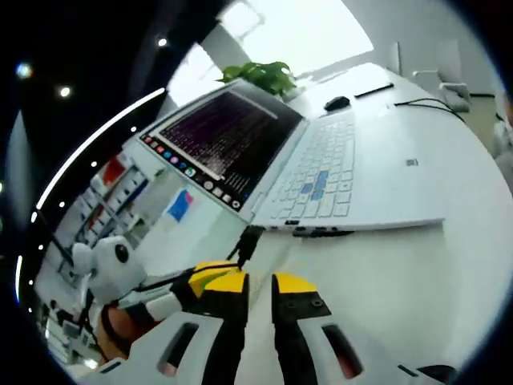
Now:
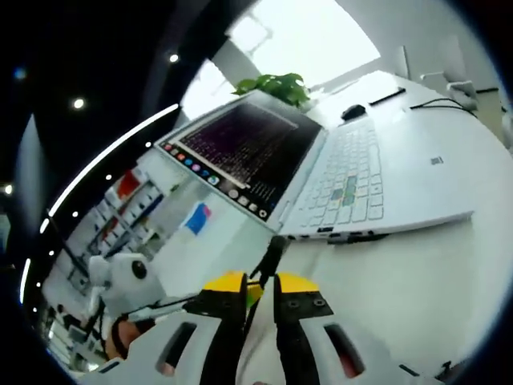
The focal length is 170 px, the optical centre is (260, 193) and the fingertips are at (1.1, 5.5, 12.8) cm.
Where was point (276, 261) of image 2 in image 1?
[251, 249]
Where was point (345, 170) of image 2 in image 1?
[319, 164]
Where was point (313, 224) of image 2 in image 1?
[282, 217]
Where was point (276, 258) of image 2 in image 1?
[252, 246]
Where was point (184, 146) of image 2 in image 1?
[164, 138]
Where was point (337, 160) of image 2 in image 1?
[313, 153]
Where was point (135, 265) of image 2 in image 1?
[118, 248]
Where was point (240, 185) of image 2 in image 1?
[216, 177]
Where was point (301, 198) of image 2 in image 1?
[274, 190]
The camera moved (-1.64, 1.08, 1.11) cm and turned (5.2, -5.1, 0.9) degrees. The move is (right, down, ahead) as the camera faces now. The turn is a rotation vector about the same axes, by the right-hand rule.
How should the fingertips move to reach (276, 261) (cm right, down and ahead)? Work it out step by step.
Same point in image 1: (251, 249)
Lens distortion: small
Corrected for the turn = (251, 249) rotated by (-5.2, 5.1, -0.9) degrees = (267, 267)
Shift in x = 267 − 276 = -9 px, too small to triangulate
Depth ≈ 13.5 cm
Right of the camera ≈ 1.3 cm
Down from the camera ≈ 5.8 cm
From the fingertips = (right, down, depth) − fingertips = (1.3, 5.8, 13.5) − (1.1, 5.5, 12.8) = (0.2, 0.3, 0.7) cm
Is that point where the fingertips would close? maybe
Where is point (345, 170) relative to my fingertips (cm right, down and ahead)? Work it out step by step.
Same point in image 1: (319, 164)
Lens distortion: too large to triangulate
Depth ≈ 23.4 cm
Right of the camera ≈ 12.9 cm
Down from the camera ≈ -3.5 cm
From the fingertips = (right, down, depth) − fingertips = (12.9, -3.5, 23.4) − (1.1, 5.5, 12.8) = (11.8, -9.0, 10.6) cm
Is that point where the fingertips would close? no
